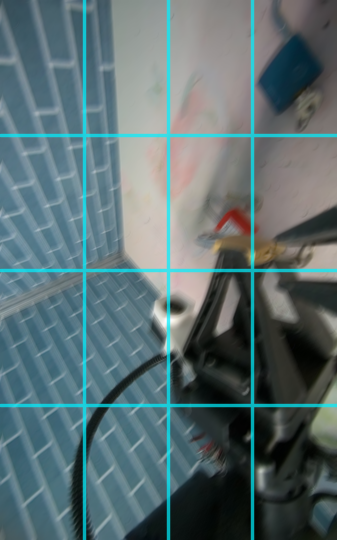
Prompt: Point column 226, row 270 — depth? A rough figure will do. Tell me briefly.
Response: Around 111 millimetres.

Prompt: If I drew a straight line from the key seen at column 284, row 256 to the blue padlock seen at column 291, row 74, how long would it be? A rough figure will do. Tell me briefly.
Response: Roughly 169 millimetres.

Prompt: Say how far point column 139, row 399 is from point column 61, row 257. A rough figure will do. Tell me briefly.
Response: Best guess: 487 millimetres.

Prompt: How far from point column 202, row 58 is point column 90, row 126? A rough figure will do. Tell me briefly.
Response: Around 278 millimetres, point to point.

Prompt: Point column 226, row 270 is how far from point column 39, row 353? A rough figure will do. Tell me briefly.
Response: 666 millimetres

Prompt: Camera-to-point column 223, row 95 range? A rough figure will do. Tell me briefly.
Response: Depth: 221 millimetres.

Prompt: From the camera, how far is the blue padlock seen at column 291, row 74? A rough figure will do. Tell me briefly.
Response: Close to 161 millimetres.

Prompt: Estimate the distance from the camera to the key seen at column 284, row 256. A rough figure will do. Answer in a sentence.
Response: It's 107 millimetres away.

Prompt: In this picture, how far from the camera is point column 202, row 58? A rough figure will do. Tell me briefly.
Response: Somewhere near 219 millimetres.

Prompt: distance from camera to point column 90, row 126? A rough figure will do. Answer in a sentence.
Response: I'd say 405 millimetres.

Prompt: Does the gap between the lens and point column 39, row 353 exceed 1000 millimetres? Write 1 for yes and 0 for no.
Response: 0

